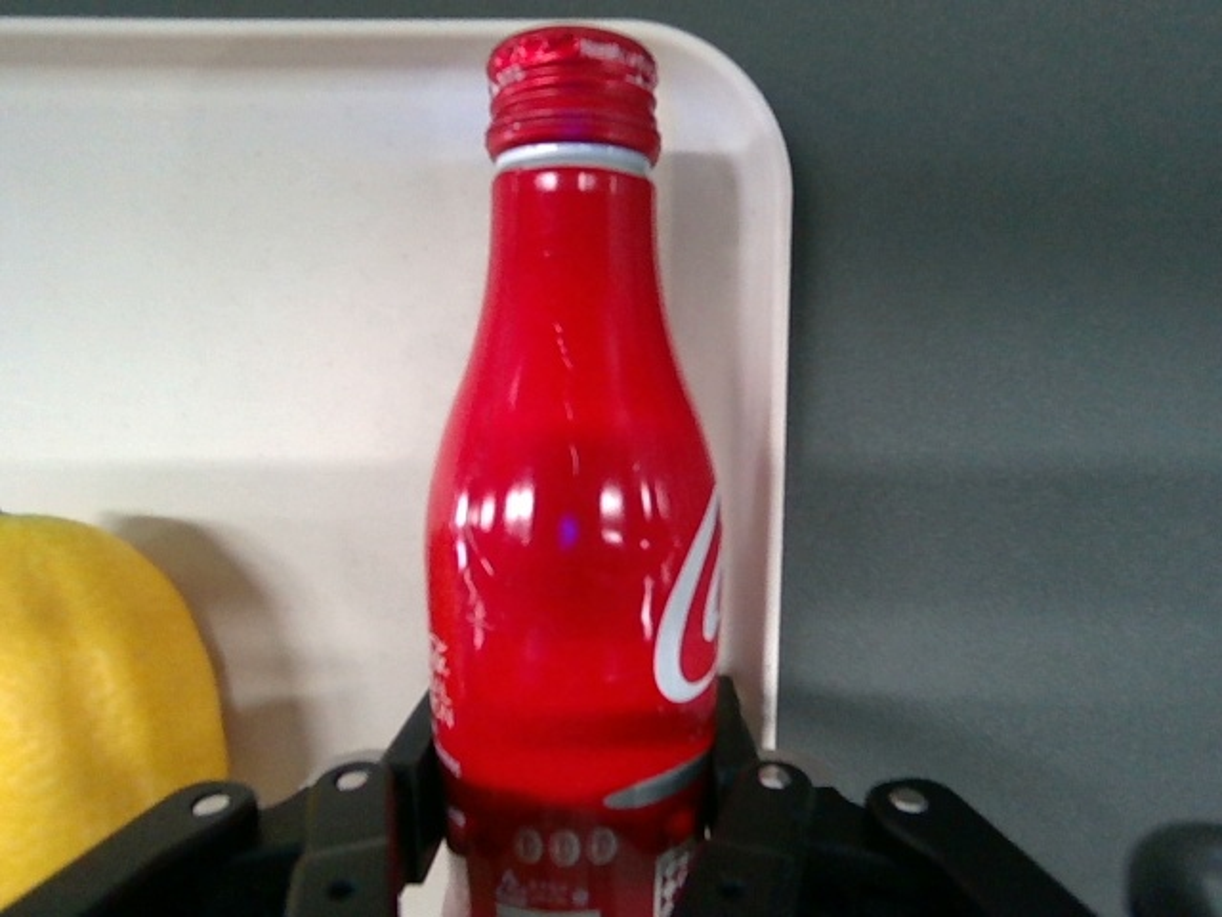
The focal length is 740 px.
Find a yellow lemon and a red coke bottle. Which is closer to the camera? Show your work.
Yellow lemon: at (107, 686), depth ≈ 13.3 cm
Red coke bottle: at (575, 526), depth ≈ 10.4 cm
Depths: 10.4 < 13.3
Answer: red coke bottle
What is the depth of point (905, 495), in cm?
16.4
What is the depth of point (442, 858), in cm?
16.5
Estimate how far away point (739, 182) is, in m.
0.16
